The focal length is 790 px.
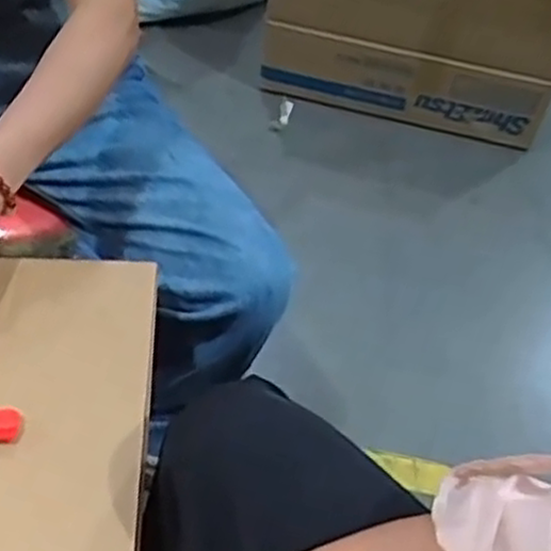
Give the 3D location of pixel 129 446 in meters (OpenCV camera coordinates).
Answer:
(-0.106, 0.124, 0.581)

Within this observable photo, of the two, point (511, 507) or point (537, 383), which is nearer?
point (511, 507)

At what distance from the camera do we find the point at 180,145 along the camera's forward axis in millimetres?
802

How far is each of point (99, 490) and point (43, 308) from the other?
15.8 cm

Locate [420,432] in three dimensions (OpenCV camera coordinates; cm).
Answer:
(25.5, 27.4, 140.6)

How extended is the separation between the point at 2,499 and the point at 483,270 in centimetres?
103.2

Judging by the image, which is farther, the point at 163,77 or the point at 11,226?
the point at 163,77

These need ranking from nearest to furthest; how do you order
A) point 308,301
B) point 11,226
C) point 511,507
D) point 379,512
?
1. point 511,507
2. point 379,512
3. point 11,226
4. point 308,301

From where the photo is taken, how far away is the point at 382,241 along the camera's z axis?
4.585 feet

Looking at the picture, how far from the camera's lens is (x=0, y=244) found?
2.904 feet

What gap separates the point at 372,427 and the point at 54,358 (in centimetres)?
87.7

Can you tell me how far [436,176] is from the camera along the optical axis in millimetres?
1409

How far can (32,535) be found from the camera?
544 mm

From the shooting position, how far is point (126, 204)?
0.779 metres

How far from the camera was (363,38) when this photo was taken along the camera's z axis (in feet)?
4.642

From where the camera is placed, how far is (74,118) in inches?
27.20

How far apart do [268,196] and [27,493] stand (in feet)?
2.953

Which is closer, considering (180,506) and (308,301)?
(180,506)

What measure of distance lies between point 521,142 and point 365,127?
0.296m

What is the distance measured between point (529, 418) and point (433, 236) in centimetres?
35.8

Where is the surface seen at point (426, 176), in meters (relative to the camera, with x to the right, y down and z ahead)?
(0.272, -0.179, 1.412)

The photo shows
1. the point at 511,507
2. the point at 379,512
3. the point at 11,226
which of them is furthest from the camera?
the point at 11,226

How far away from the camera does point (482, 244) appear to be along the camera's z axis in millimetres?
1401
